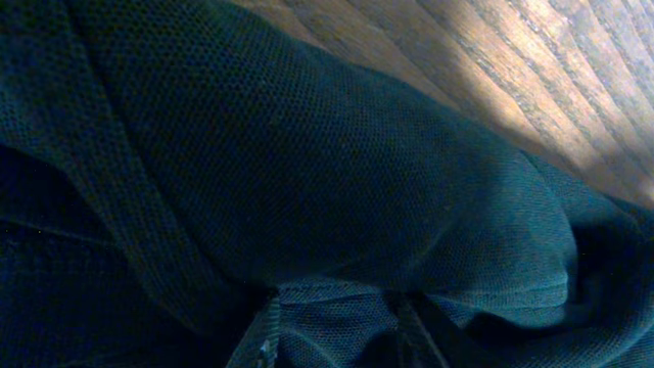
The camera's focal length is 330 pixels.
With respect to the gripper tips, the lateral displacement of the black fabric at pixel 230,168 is 0.8 inches left.
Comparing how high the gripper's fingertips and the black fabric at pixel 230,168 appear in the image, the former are lower.
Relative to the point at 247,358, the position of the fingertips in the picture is higher.
